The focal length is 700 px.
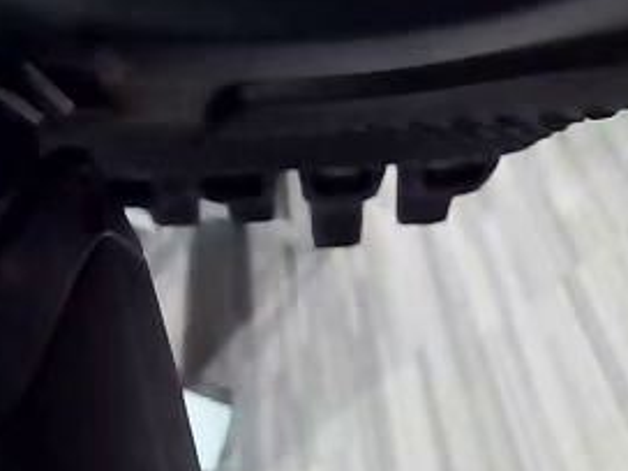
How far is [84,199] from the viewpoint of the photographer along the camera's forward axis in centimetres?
6.5

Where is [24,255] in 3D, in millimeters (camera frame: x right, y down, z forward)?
(-24, 2, 55)

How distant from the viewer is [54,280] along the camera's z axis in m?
0.06

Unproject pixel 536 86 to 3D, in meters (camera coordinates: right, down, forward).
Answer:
(0.021, -0.014, 0.072)

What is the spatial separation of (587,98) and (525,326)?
0.95 m

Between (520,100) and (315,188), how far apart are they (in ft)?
0.13

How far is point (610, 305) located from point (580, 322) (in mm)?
40

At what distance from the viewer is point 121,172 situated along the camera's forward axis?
7.8cm

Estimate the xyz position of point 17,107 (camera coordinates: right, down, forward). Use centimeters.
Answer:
(-2.7, -1.2, 6.2)

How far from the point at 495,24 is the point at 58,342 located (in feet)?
0.15

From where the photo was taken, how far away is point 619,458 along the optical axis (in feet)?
2.77

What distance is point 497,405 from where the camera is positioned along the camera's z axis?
38.20 inches

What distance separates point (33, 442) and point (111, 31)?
3.4cm

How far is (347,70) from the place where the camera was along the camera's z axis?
0.07 meters

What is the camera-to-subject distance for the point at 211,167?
0.264 ft

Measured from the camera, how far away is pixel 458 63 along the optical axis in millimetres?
66

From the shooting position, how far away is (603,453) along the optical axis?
2.822 feet
